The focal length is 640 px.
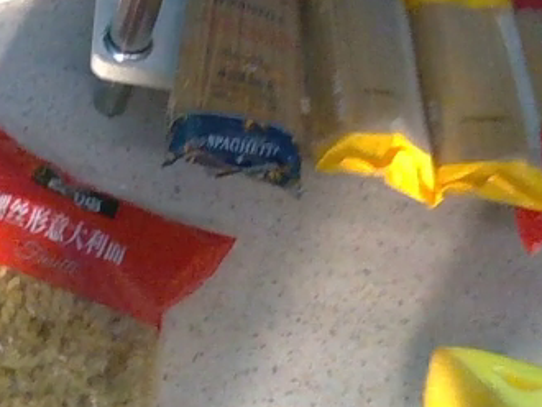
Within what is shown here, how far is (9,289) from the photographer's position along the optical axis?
0.302m

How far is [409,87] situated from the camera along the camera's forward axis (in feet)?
1.263

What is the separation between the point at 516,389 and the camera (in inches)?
3.22

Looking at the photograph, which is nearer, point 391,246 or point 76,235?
point 76,235

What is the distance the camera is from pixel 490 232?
500 millimetres

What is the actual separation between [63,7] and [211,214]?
0.188 meters

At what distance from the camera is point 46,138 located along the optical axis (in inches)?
15.37

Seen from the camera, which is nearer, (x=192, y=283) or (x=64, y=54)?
(x=192, y=283)

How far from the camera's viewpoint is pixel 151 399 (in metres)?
0.316

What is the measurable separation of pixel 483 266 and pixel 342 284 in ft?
0.383

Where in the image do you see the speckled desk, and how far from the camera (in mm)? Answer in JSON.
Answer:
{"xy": [376, 294], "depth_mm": 436}

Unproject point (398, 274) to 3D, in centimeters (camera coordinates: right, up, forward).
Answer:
(8.3, -4.7, 45.0)

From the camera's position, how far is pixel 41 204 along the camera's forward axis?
1.035ft

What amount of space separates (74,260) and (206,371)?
0.105 metres

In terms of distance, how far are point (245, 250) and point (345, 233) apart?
76 mm

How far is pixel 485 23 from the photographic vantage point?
0.440m

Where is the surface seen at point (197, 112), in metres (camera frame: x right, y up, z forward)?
(-0.039, 0.048, 0.334)

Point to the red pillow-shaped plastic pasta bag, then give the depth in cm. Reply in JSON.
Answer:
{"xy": [7, 327], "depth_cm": 29.6}
